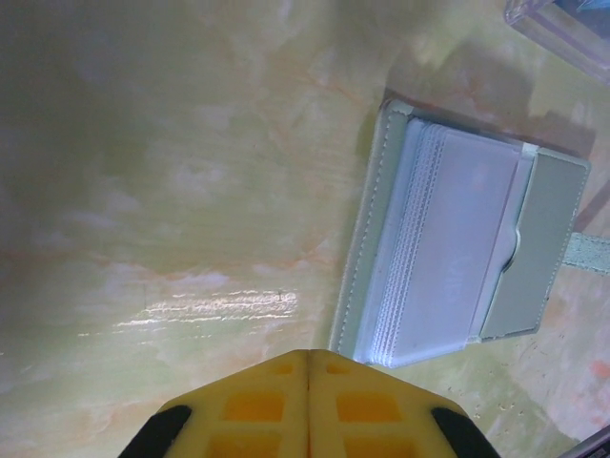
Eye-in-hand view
How do the spot at column 607, row 243 and the spot at column 168, row 259 compare, which is closer to the camera? the spot at column 168, row 259
What is the depth value of the spot at column 402, row 125? I need it in cm. Don't use digits. thirteen centimetres
Compute the depth of the spot at column 425, row 385 in camera coordinates. I need it in cm. Don't use digits. nineteen centimetres
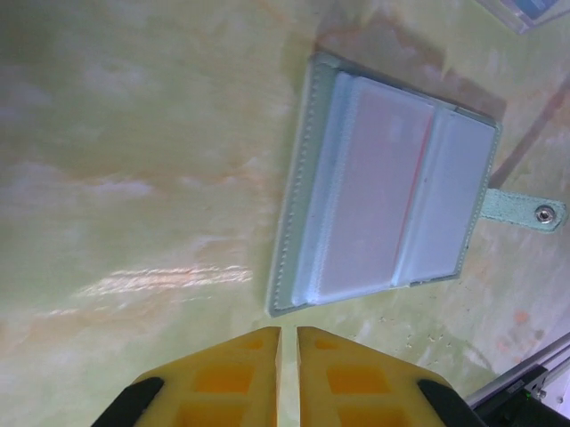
How do the spot at column 138, row 161 and the spot at column 337, row 109 compare, which is closer to the camera? the spot at column 138, row 161
What is the depth value of the spot at column 386, row 118? I need it in cm. Don't use digits. fifteen centimetres
Compute the depth of the spot at column 263, row 199 in camera coordinates. I need it in cm. Don't use digits. thirteen centimetres
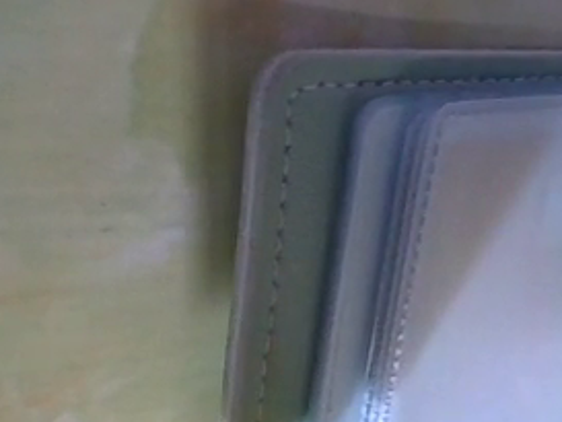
What is the depth value of the spot at column 480, row 180? I need it in cm. Don't use digits. ten centimetres
Compute the depth of the spot at column 437, row 266 in camera coordinates. I need it in cm. Don't use digits. ten centimetres
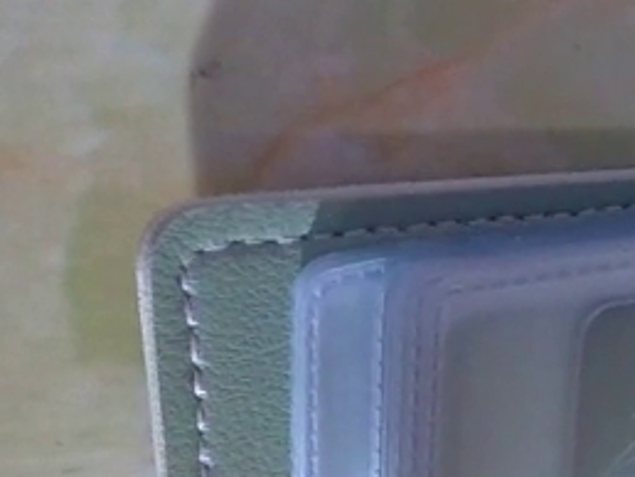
What is the depth value of the spot at column 552, row 126? I need it in cm. Don't use digits. nine centimetres
Compute the depth of the spot at column 537, row 355 in camera coordinates. I need it in cm. Don't use digits. eight centimetres
